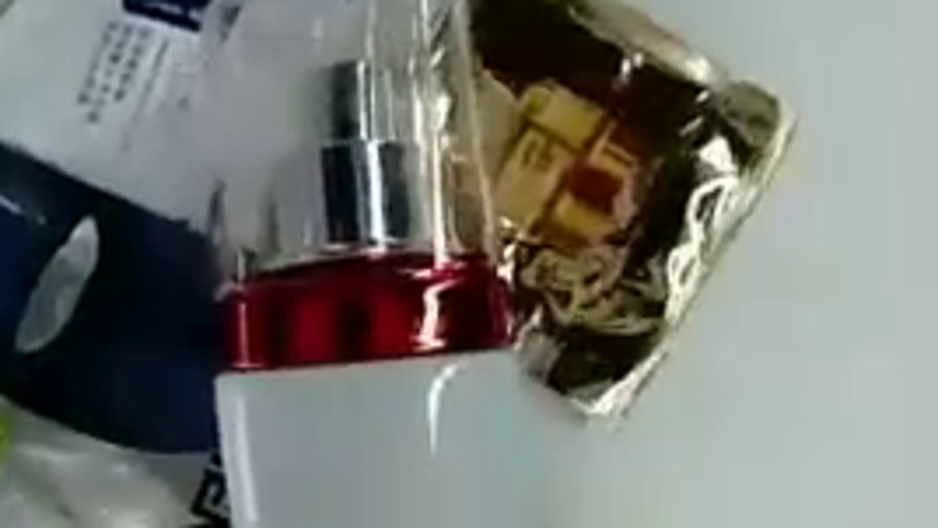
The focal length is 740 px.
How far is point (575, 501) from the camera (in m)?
0.121
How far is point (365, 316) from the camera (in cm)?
8.7
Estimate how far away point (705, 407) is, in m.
0.124
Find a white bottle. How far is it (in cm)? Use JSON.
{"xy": [379, 428], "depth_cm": 8.5}
